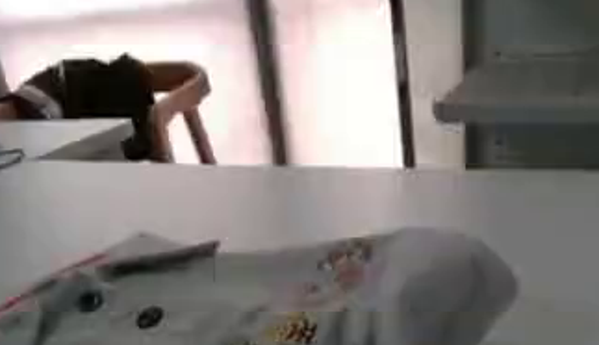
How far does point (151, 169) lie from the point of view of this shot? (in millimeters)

692 mm.

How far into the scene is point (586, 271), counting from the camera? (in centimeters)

33.4 cm.

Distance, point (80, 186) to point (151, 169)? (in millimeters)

72 mm.

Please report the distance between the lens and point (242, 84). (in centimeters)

204.5 cm.

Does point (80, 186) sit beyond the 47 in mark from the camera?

No.

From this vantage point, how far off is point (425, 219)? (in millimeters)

446 mm.

